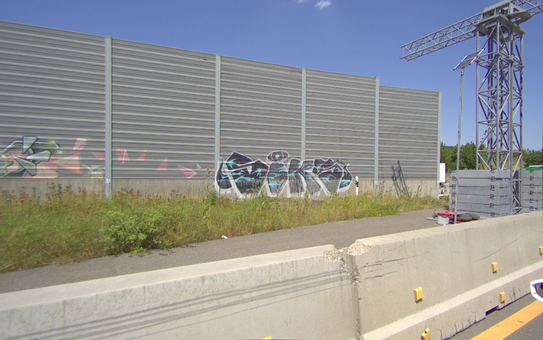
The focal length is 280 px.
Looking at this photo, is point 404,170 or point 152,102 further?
point 404,170

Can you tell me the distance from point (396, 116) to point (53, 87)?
48.8ft

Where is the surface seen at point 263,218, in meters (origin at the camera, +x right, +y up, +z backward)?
(-0.26, -1.18, -7.29)

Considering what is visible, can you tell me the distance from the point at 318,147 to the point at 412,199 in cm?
468

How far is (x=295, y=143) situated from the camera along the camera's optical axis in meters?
13.0

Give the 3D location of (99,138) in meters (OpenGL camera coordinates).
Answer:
(-6.33, 1.17, -10.10)

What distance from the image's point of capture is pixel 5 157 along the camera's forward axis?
9229 mm

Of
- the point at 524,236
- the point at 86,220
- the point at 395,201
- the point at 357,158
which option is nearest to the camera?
the point at 524,236

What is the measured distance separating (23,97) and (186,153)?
551cm

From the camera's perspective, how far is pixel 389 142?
14.4 m

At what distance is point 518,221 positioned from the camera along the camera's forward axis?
3784mm

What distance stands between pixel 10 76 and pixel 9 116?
1.25 meters

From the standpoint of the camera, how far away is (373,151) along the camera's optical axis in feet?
46.5

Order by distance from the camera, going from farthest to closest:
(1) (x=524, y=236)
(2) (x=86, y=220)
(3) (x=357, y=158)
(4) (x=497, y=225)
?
(3) (x=357, y=158)
(2) (x=86, y=220)
(1) (x=524, y=236)
(4) (x=497, y=225)

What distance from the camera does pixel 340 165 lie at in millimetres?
13711

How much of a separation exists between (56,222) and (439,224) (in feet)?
29.5

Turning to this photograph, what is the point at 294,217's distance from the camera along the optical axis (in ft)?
27.3

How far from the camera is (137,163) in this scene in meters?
10.6

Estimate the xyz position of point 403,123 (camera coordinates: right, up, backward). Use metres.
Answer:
(6.88, 2.47, -14.68)

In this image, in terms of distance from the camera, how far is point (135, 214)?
526cm

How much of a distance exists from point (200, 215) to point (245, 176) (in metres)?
5.35

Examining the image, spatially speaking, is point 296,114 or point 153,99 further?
point 296,114

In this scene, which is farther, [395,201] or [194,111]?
[395,201]
